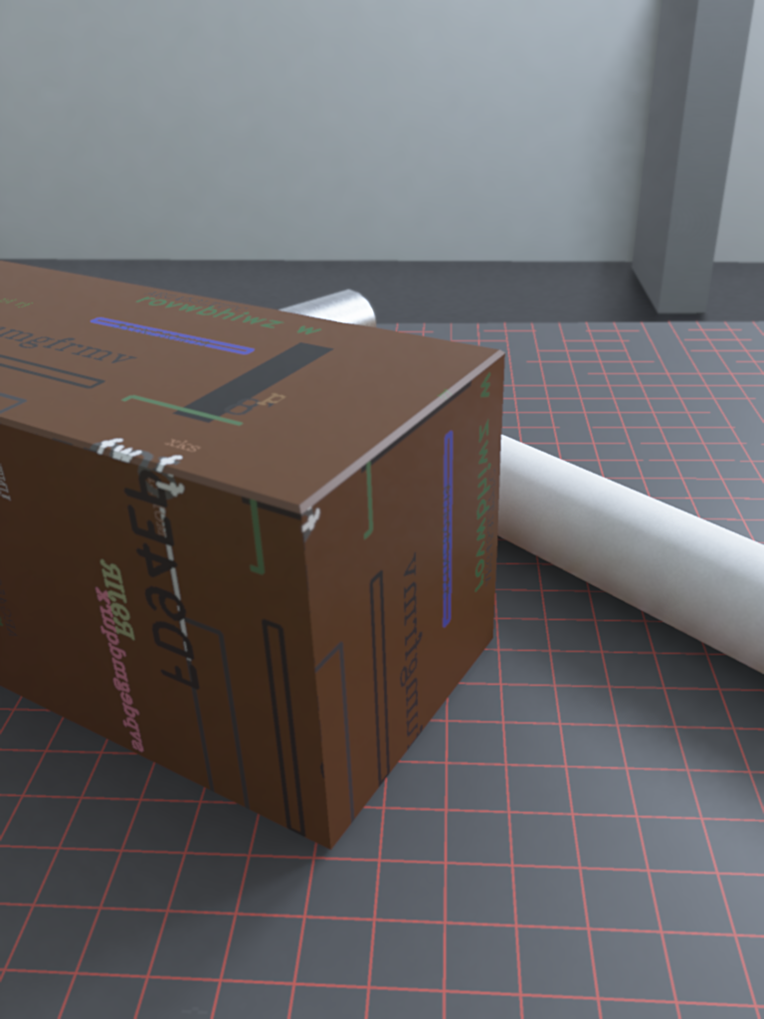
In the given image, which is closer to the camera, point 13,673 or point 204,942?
point 204,942

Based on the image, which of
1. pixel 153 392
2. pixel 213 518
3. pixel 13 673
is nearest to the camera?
pixel 213 518

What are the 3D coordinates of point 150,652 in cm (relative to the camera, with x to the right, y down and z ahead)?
(-4.1, 2.5, 16.2)

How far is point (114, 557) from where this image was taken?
15.4 centimetres

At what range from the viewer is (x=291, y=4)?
9.188 ft

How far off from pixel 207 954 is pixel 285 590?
0.06 meters

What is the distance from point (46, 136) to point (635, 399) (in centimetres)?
327.2

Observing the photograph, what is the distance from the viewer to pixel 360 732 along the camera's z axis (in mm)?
160

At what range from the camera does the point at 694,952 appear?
14.4 cm

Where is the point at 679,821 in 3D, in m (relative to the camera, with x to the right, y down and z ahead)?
(0.054, 0.057, 0.166)

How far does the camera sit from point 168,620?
6.09 inches

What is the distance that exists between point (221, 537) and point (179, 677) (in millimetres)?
37

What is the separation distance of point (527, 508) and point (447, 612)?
54mm

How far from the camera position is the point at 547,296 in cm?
278.7

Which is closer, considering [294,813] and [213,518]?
[213,518]

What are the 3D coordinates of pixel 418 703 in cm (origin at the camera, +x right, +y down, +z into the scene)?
(0.7, 3.8, 18.0)

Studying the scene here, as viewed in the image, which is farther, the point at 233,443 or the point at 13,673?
the point at 13,673

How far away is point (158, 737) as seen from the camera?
17.5cm

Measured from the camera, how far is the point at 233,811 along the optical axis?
0.559ft

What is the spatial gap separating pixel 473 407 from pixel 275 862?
0.09m

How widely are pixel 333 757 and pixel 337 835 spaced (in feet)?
0.06

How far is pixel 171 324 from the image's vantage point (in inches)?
7.55

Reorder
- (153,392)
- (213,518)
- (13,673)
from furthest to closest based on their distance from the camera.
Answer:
(13,673) > (153,392) > (213,518)
